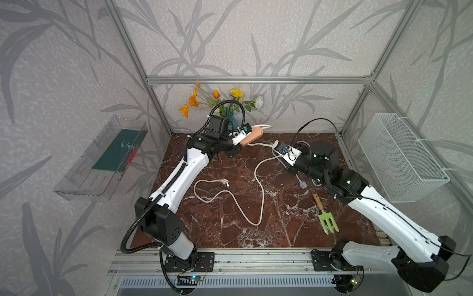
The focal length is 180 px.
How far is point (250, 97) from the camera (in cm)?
106.9
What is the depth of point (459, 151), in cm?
58.6
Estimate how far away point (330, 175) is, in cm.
47.7
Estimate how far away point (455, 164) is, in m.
0.60
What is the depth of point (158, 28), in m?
0.80
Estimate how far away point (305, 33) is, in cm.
81.6
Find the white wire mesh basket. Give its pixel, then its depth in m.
(408, 175), 0.626 m
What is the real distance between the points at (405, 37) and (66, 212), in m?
1.44
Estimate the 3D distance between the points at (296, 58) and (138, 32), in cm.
73.8
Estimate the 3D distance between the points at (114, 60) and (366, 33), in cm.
110.9
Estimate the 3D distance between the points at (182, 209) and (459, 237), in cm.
105.7
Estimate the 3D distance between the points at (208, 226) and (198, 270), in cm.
17.3
